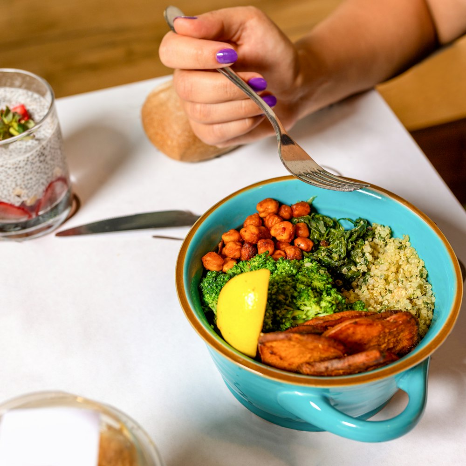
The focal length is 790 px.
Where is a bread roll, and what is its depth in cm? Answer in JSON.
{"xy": [174, 127], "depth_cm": 60.1}
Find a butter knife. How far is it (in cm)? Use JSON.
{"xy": [134, 222], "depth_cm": 55.7}
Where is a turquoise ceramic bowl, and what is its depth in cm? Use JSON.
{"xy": [339, 391], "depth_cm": 38.8}
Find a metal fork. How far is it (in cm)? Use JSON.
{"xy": [284, 139], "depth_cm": 51.3}
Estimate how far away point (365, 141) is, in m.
0.612
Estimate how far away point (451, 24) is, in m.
0.672
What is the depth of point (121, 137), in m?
0.634
